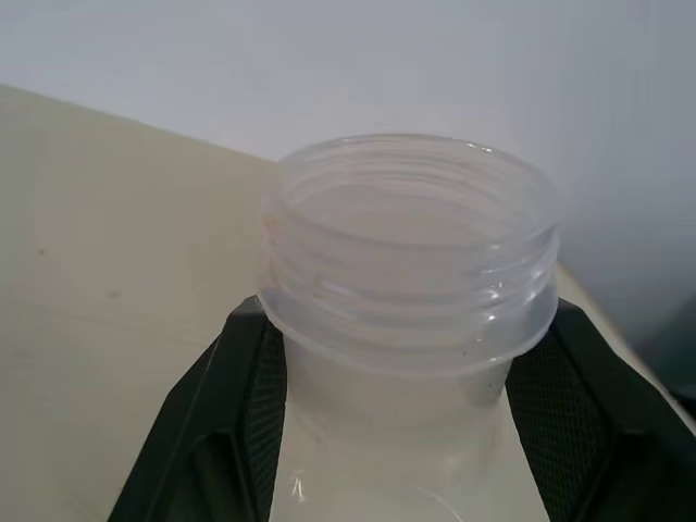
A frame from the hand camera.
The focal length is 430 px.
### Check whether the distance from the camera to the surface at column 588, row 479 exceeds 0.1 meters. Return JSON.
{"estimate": false}

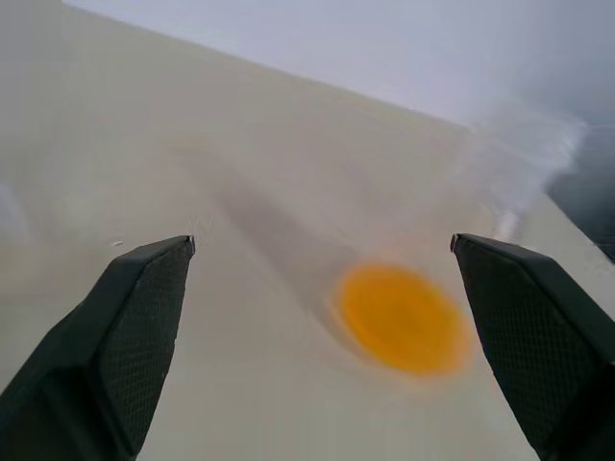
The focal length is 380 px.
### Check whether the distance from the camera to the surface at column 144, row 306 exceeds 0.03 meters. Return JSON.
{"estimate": true}

